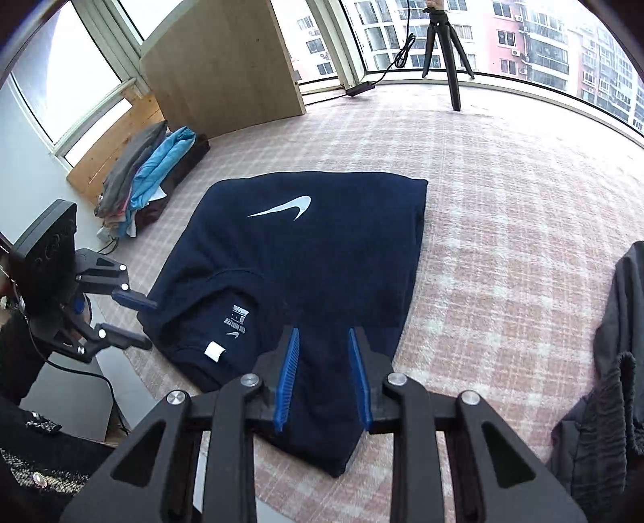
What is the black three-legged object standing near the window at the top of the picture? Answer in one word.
Tripod

the depth at the pink plaid cloth located at (502, 200) (cm)? Leave out the unit.
20

So how far away from us is the navy T-shirt located at (305, 257) in this picture (cm)? Leave out the unit.
22

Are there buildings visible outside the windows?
Yes, there are buildings outside.

Is it the case that point (430, 201) lies farther from the camera than point (517, 379)?
yes

Find the real distance, not the image one, between the navy T-shirt located at (305, 257) and point (517, 379). Use cm. Leave out the unit.
21

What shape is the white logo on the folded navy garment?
It is a curved swoosh, like a check mark.

